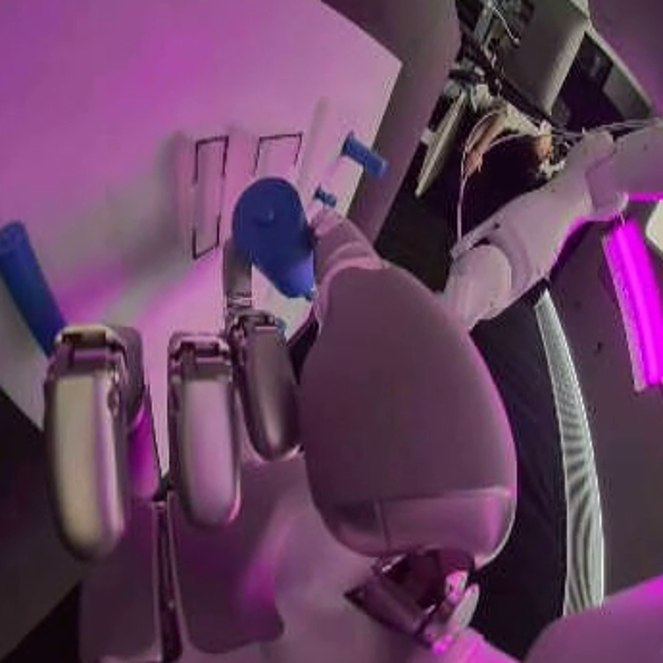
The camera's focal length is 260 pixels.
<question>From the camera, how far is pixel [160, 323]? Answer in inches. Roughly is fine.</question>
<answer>6</answer>
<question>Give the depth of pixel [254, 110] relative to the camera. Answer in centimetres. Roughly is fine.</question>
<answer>12</answer>
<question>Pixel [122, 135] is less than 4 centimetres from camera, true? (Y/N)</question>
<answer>N</answer>
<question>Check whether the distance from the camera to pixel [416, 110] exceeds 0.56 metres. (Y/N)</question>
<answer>N</answer>
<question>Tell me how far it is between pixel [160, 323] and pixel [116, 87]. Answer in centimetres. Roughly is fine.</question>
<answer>12</answer>
